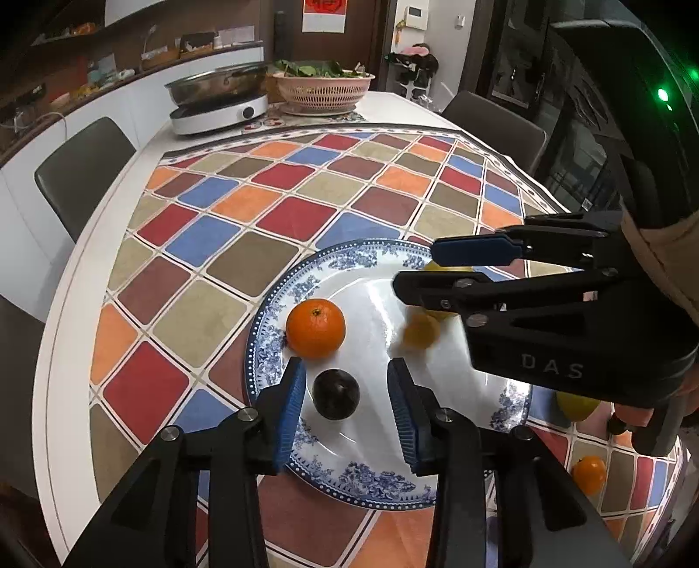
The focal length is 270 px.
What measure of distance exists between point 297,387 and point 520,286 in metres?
0.095

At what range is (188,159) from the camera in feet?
1.260

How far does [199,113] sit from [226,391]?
56.0cm

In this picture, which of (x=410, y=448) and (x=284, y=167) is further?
(x=284, y=167)

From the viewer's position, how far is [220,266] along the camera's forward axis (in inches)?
9.20

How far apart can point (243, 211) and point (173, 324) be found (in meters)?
0.157

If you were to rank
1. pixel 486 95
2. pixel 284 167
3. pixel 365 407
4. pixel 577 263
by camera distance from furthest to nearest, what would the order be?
pixel 486 95, pixel 284 167, pixel 365 407, pixel 577 263

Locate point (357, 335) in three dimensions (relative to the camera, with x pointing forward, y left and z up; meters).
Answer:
(0.198, -0.008, -0.029)

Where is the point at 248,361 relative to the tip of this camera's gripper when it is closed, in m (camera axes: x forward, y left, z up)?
(0.038, 0.065, -0.008)

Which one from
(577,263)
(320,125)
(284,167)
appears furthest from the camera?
(320,125)

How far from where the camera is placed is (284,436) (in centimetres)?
7.9

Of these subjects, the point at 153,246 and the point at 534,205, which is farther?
the point at 534,205

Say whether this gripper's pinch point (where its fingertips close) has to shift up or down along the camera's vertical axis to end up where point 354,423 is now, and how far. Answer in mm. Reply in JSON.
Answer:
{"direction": "down", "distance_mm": 46}

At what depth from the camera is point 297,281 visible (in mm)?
213

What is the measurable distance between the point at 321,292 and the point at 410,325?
75mm

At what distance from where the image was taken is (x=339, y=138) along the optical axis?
439 mm

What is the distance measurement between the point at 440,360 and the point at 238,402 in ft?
0.487

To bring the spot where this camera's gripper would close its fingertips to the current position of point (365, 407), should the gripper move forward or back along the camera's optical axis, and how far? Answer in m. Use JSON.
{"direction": "forward", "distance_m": 0.036}

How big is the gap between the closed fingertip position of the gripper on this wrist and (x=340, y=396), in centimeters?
1.9

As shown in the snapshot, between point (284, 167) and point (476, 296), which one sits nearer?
point (476, 296)

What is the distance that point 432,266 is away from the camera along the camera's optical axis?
19.7cm

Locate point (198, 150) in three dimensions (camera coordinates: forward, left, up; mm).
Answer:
(409, 289, 287)

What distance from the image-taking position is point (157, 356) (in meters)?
0.175

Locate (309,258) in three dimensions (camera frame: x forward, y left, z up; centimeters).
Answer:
(22.6, 3.2, 3.3)

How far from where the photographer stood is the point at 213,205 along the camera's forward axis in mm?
293

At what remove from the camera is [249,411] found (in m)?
0.081

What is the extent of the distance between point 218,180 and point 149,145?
16.09 inches
